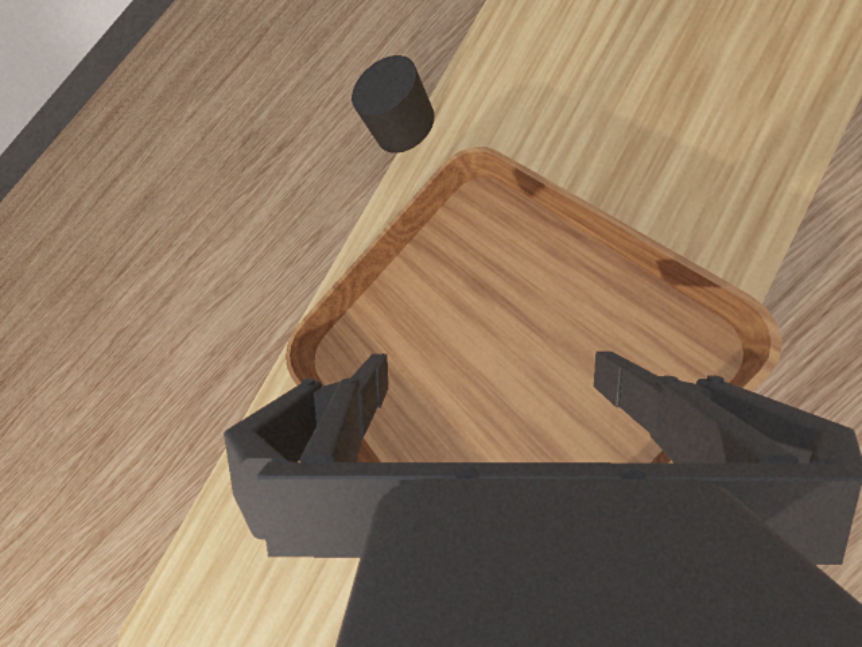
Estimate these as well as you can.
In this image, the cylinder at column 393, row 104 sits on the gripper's left.
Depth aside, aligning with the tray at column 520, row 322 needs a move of 2.6 cm right and 1.2 cm up.
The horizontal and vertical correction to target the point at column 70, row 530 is 36.5 cm left and 19.5 cm down.
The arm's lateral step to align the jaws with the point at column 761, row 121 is 16.6 cm right.
